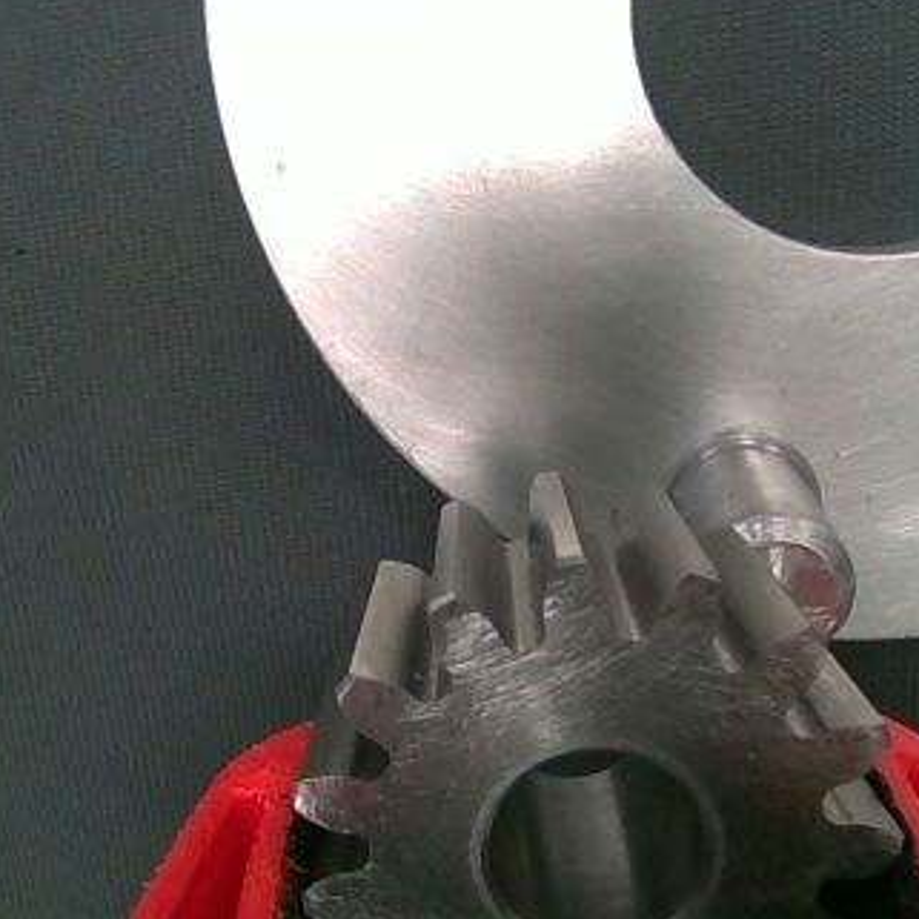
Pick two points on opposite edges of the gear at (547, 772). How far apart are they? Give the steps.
Real size ≈ 3.6 cm
Edge pixels: (350, 674), (813, 905)
Apparent size = √((813 - 350)² + (905 - 674)²) = 517 px
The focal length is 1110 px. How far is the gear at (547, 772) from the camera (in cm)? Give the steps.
Distance from the camera = focal length · real size / apparent size = 1110 · 3.6 / 517 = 7.7 cm
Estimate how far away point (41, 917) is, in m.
0.15
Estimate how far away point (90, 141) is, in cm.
12.2
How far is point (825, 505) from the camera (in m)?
0.12
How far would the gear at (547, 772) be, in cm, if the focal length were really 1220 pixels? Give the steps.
Distance from the camera = focal length · real size / apparent size = 1220 · 3.6 / 517 = 8.5 cm
